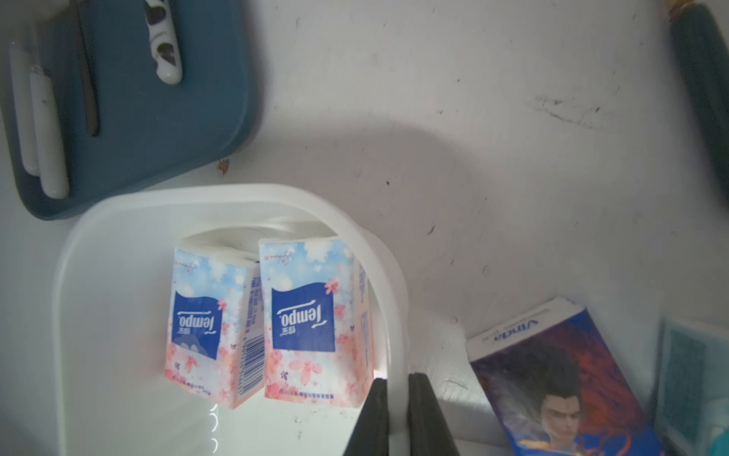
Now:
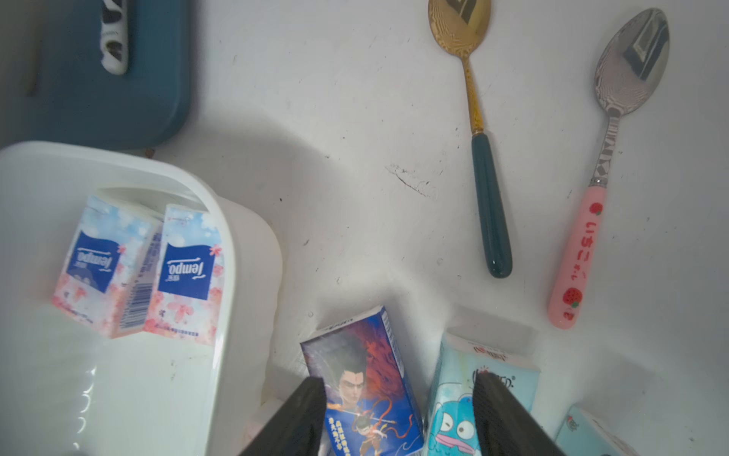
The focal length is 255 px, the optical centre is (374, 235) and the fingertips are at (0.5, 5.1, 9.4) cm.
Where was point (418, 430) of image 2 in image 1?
out of view
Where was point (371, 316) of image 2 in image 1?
[574, 316]
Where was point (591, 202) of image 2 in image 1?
out of view
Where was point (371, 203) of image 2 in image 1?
[515, 158]
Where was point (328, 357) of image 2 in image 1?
[518, 379]
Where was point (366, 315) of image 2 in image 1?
[561, 314]
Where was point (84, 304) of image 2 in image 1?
[197, 374]
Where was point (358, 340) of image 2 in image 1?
[562, 352]
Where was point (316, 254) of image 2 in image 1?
[446, 242]
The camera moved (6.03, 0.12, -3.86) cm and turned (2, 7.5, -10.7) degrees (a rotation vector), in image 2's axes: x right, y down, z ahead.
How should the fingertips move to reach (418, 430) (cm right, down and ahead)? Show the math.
Match in image 1: out of view, so can't triangulate
Depth ≈ 14.6 cm
Right of the camera ≈ 2.5 cm
Down from the camera ≈ 10.4 cm
Offset = (right, down, depth) - fingertips = (2.5, 10.4, 14.6) - (0.5, 5.1, 9.4) = (2.0, 5.3, 5.2) cm
Would the fingertips close on that exact spot? no
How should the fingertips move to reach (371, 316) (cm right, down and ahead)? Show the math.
Match in image 1: (574, 316)
Lens distortion: small
Without the rotation = (574, 316) rotated by (-2, -7.5, 10.7) degrees = (510, 349)
Shift in x = 510 - 371 = 139 px
Pixels from centre = 510 - 374 = 136 px
Depth = (focal length * move right - pixels from centre * move ahead) / shift = (255 * 6.03 - 136 * (-3.86)) / 139 = (1537.65 - (-524.96)) / 139 = 2062.61 / 139 = 14.8 cm
Right of the camera ≈ -0.2 cm
Down from the camera ≈ 4.4 cm
Offset = (right, down, depth) - fingertips = (-0.2, 4.4, 14.8) - (0.5, 5.1, 9.4) = (-0.7, -0.7, 5.4) cm
Would the fingertips close on that exact spot? no
